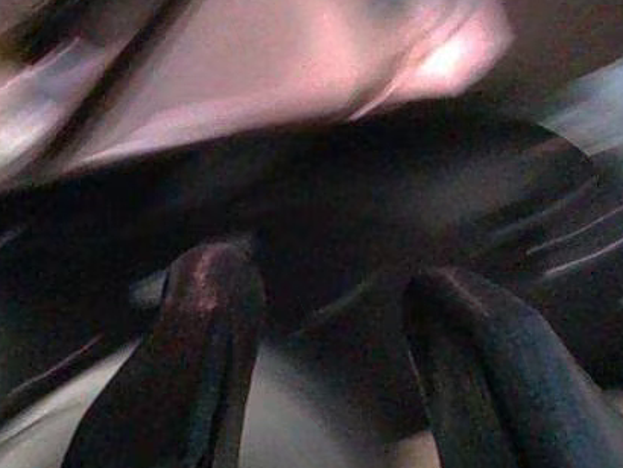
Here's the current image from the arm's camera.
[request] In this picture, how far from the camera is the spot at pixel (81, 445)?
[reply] About 2.4 inches from the camera.
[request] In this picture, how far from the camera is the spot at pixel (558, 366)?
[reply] About 2.8 inches from the camera.
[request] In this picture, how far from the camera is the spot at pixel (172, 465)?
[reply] About 2.3 inches from the camera.
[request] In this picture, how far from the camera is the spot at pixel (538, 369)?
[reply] About 2.8 inches from the camera.
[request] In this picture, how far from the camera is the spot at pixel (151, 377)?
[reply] About 2.7 inches from the camera.
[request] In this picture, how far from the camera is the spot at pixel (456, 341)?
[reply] About 3.2 inches from the camera.
